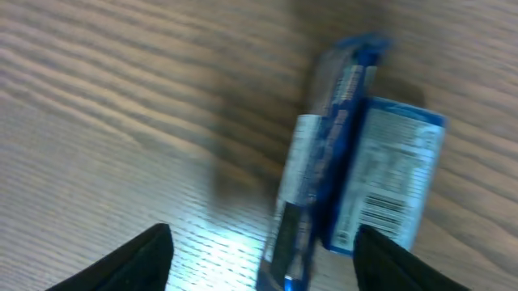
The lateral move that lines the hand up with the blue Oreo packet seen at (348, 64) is 4 centimetres right.
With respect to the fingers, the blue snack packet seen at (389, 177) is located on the right.
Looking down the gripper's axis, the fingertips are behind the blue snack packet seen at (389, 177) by 3 centimetres.
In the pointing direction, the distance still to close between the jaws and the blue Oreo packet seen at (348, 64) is 5 centimetres.
